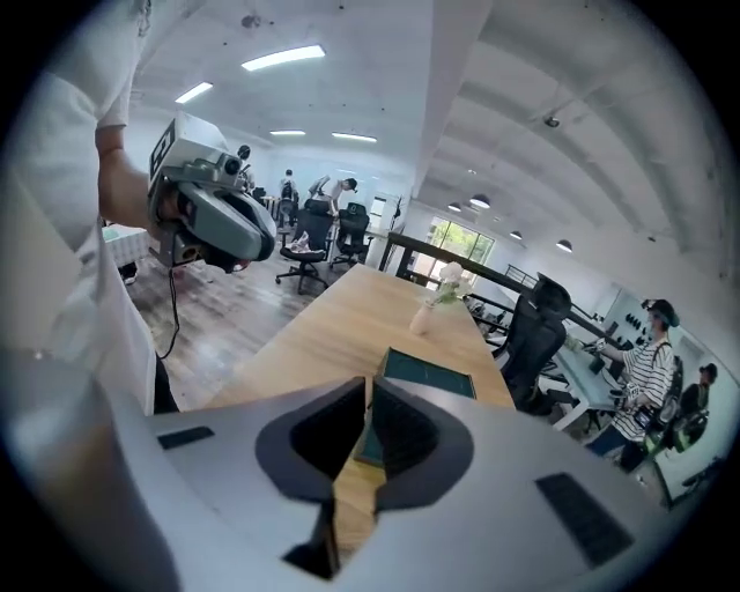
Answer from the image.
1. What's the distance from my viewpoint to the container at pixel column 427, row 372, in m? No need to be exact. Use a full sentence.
In camera coordinates, the container at pixel column 427, row 372 has a depth of 0.4 m.
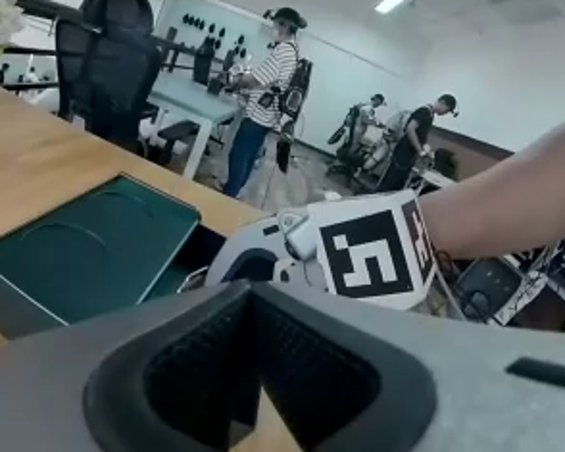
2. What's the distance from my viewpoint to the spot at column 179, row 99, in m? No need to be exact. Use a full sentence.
In camera coordinates, the spot at column 179, row 99 has a depth of 1.3 m.
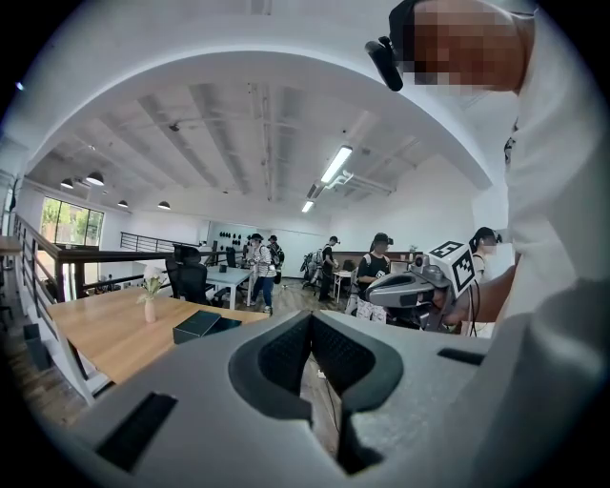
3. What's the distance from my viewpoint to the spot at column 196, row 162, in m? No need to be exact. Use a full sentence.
In camera coordinates, the spot at column 196, row 162 has a depth of 3.6 m.
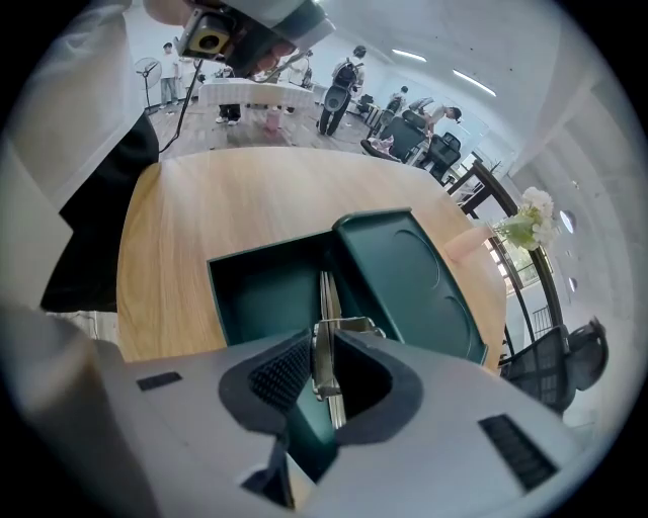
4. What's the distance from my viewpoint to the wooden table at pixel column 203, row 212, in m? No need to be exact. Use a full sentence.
In camera coordinates, the wooden table at pixel column 203, row 212 has a depth of 0.2 m.
